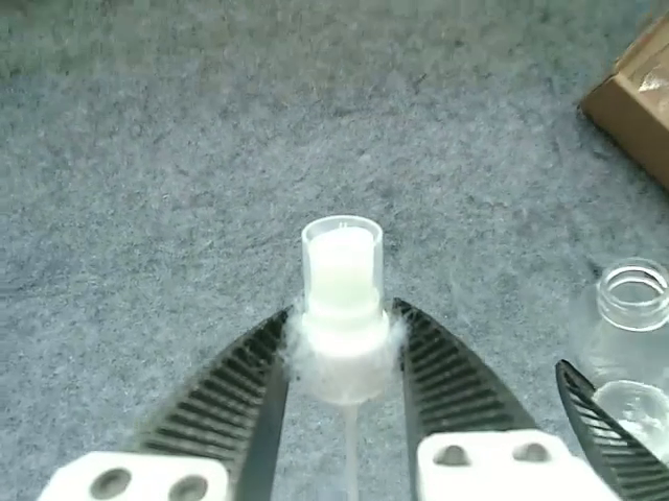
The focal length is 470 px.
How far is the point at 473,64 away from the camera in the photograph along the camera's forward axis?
0.30m

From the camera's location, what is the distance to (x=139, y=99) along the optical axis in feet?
0.99

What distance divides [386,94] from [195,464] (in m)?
0.27

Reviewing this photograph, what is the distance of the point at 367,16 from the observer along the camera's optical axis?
1.010 ft

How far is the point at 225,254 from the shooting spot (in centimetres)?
29.2

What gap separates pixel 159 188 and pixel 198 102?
0.197ft

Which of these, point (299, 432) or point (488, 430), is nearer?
point (488, 430)

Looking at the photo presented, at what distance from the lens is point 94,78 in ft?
1.00

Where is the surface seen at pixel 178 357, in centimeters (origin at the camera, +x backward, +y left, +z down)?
(-28.5, 9.4, 6.5)

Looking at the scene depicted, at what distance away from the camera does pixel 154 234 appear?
29.3 cm

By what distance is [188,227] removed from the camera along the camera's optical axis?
0.29 meters

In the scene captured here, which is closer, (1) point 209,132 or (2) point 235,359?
(2) point 235,359

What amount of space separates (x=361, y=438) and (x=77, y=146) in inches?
9.90

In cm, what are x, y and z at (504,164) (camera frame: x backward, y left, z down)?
(-29.8, -10.7, -5.3)

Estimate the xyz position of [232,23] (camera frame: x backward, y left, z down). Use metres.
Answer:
(-0.308, 0.066, -0.147)

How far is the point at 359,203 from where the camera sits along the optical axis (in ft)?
0.97

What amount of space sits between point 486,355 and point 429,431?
0.22 metres

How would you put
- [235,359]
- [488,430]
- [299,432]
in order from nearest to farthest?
1. [488,430]
2. [235,359]
3. [299,432]

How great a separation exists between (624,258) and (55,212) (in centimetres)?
35.2

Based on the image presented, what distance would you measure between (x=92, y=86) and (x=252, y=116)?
0.343ft

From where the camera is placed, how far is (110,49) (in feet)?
1.00

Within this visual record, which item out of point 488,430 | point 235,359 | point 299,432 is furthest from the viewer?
point 299,432

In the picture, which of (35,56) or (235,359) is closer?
(235,359)
